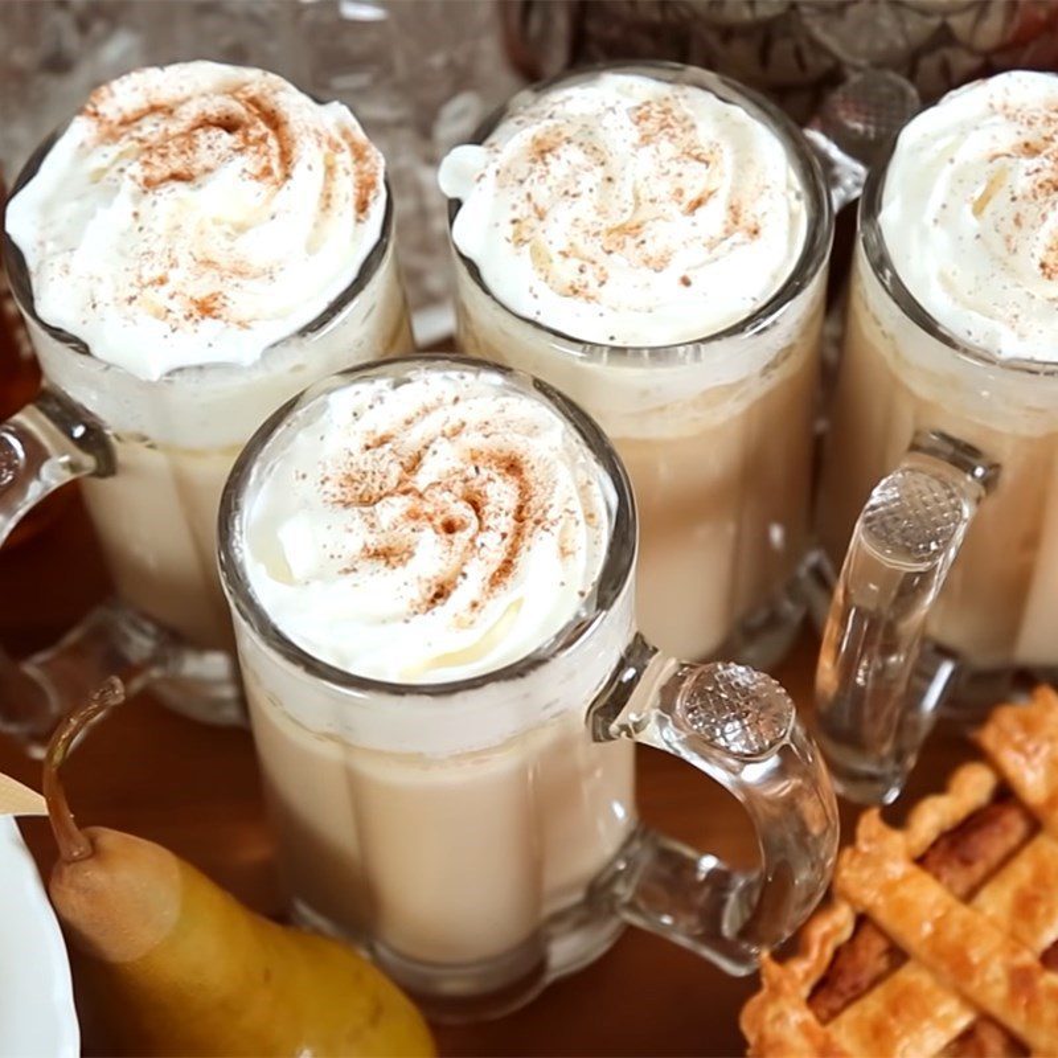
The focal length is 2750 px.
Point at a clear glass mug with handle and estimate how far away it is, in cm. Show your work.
Pixel: (521, 778)
Opposite edges: (225, 587), (796, 921)
Apparent span = √((796 − 225)² + (921 − 587)²) = 662 px
Physical span ≈ 13.0 cm
Distance from the camera = focal length × physical span / apparent span = 2750 × 13.0 / 662 = 54.0 cm
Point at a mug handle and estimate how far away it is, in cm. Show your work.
Pixel: (893, 616)
Opposite edges: (851, 796), (938, 431)
Apparent span = √((938 − 851)² + (796 − 431)²) = 375 px
Physical span ≈ 7.6 cm
Distance from the camera = focal length × physical span / apparent span = 2750 × 7.6 / 375 = 55.7 cm
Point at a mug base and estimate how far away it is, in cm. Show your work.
Pixel: (489, 974)
Opposite edges: (299, 923), (616, 939)
Apparent span = √((616 − 299)² + (939 − 923)²) = 317 px
Physical span ≈ 6.8 cm
Distance from the camera = focal length × physical span / apparent span = 2750 × 6.8 / 317 = 59.0 cm
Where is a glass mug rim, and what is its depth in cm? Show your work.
Pixel: (427, 691)
Opposite edges: (221, 544), (638, 520)
Apparent span = √((638 − 221)² + (544 − 520)²) = 418 px
Physical span ≈ 7.9 cm
Distance from the camera = focal length × physical span / apparent span = 2750 × 7.9 / 418 = 52.0 cm
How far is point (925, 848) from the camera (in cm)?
57.0
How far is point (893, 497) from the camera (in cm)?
54.1
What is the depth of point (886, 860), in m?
0.562
